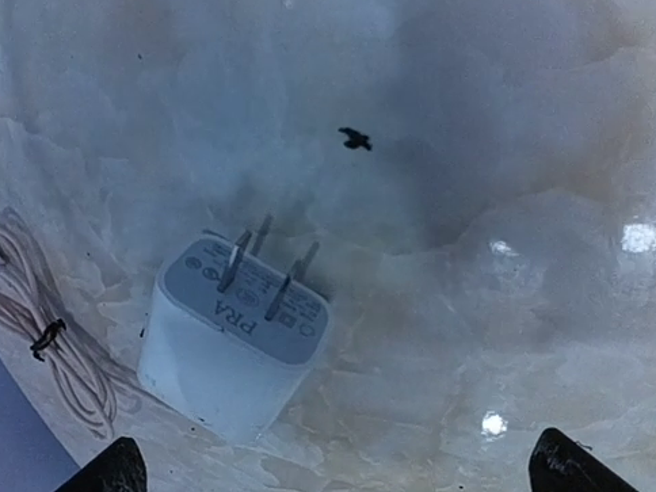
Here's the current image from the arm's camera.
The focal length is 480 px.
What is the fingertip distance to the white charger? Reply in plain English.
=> I'd put it at 37 mm.
